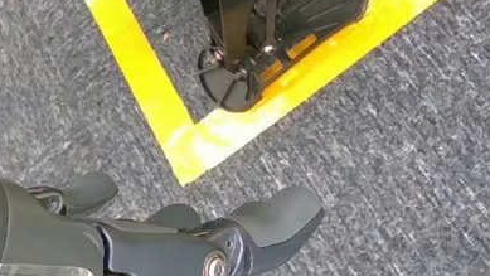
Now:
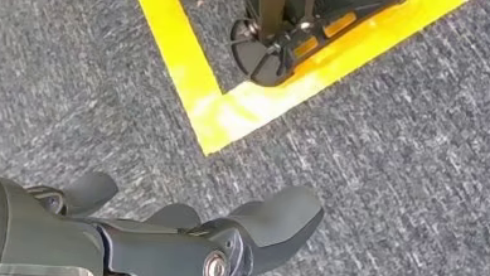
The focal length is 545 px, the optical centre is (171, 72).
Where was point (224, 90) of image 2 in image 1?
[196, 119]
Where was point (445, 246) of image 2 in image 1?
[423, 253]
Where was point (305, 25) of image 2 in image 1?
[268, 49]
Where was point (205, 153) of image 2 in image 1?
[182, 183]
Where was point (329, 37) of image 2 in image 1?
[292, 58]
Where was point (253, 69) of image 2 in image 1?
[222, 97]
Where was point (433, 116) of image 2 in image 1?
[399, 127]
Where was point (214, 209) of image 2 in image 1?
hidden
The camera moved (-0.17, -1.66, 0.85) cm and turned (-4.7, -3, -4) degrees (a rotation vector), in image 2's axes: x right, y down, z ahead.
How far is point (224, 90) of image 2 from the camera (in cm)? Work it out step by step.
In image 1: (196, 119)
Lens distortion: small
Without the rotation = (196, 119) rotated by (4.7, 3, 4) degrees = (223, 77)
Disparity in y = 77 - 90 = -13 px
Pixels from centre = 77 - 72 = 5 px
Depth = (focal length * move down - pixels from centre * move ahead) / disparity = (545 * (-1.66) - 5 * 0.85) / (-13) = (-904.7 - 4.25) / (-13) = -908.95 / (-13) = 69.9 cm
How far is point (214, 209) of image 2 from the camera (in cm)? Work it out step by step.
In image 1: hidden, so can't triangulate
Depth by eye: about 68.9 cm
